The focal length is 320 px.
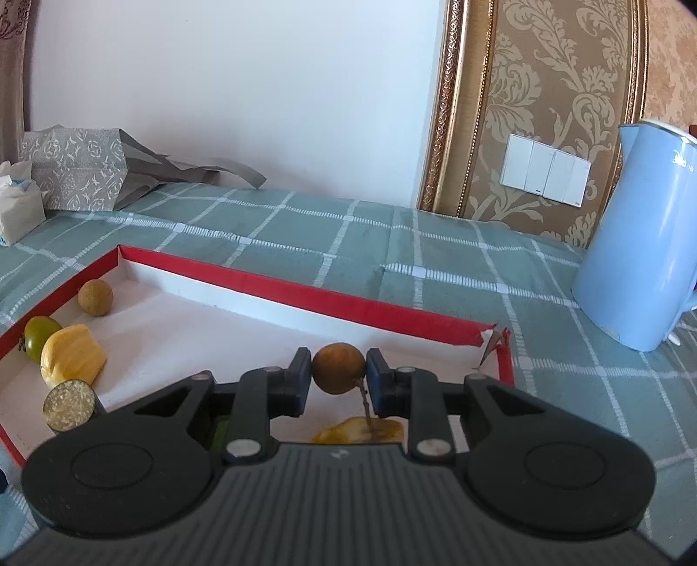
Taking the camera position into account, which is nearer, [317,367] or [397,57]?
[317,367]

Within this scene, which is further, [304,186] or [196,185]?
[304,186]

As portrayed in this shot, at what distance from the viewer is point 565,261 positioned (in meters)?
0.380

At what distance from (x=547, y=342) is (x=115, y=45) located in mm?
1009

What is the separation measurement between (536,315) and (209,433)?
0.299 meters

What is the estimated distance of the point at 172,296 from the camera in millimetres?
241

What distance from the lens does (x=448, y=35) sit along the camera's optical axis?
36.9 centimetres

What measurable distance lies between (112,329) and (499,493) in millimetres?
255

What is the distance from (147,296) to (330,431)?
19.8cm

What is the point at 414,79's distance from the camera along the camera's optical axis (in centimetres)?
50.0

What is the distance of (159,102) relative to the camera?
583 mm

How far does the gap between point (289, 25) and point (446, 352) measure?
615 millimetres

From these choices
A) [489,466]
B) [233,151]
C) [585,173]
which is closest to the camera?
[489,466]

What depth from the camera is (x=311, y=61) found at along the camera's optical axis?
1.678 ft

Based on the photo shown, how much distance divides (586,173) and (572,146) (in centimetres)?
5.5

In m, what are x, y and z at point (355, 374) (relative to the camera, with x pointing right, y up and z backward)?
(0.007, -0.039, -0.124)

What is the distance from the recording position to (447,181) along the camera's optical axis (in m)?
0.494

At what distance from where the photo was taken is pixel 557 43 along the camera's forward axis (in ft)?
1.102

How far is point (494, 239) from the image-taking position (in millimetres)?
411

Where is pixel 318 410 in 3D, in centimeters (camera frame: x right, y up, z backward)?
(-1.1, -7.5, -17.3)

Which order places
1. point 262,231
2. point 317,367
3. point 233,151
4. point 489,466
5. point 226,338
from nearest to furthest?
1. point 489,466
2. point 317,367
3. point 226,338
4. point 262,231
5. point 233,151

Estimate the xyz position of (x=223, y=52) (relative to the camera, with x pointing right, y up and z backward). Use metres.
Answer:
(-0.232, 0.456, -0.516)
